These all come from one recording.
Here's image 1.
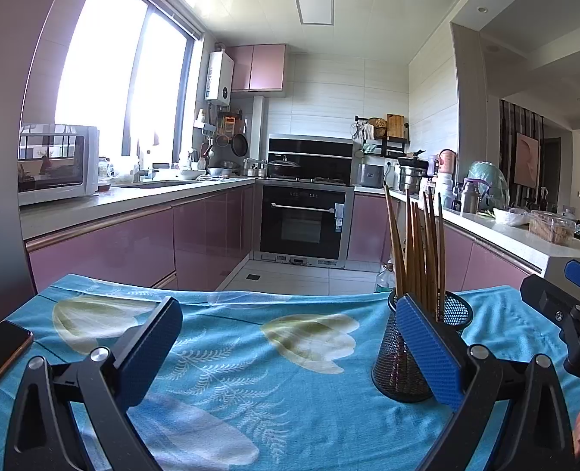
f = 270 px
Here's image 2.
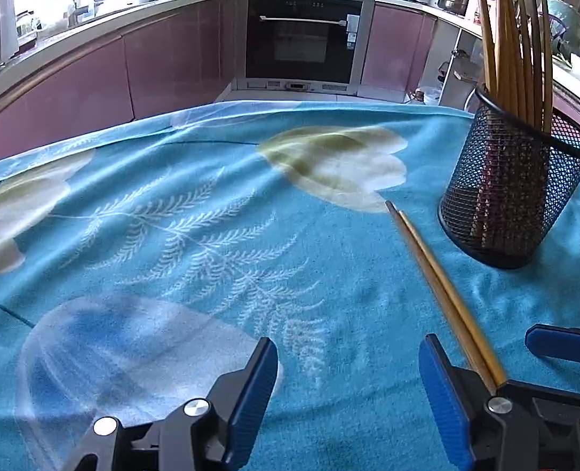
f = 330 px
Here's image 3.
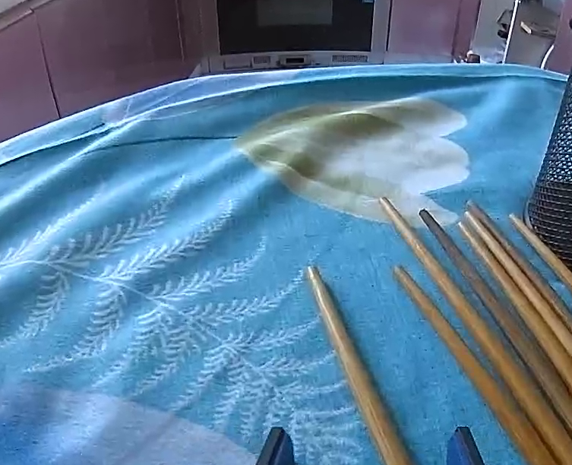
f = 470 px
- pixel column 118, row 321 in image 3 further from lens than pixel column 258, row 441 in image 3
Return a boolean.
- True
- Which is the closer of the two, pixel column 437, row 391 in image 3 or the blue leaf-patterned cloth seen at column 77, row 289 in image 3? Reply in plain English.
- It's pixel column 437, row 391 in image 3.
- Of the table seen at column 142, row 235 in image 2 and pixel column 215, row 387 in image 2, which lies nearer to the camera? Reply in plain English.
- The closer one is pixel column 215, row 387 in image 2.
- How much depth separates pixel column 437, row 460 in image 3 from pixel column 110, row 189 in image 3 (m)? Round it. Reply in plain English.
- That's about 0.1 metres.
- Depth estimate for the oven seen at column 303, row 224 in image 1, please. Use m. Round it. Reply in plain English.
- The oven seen at column 303, row 224 in image 1 sits about 2.4 metres away.
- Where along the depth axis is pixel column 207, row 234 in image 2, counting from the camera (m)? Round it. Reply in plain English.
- I'd estimate 0.2 metres.
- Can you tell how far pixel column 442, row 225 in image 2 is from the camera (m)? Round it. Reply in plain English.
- Around 0.2 metres.
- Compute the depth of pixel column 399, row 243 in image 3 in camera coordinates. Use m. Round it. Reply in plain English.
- 0.2 metres from the camera.
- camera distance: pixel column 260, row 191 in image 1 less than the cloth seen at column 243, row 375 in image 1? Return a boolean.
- False
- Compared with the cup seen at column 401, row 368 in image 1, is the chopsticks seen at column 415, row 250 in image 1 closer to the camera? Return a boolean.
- False
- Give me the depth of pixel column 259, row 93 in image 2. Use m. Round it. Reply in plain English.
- The depth is 2.2 metres.
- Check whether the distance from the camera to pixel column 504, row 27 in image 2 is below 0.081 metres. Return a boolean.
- False
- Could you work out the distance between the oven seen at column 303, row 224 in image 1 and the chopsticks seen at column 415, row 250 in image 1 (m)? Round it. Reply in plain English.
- Just about 2.2 metres.
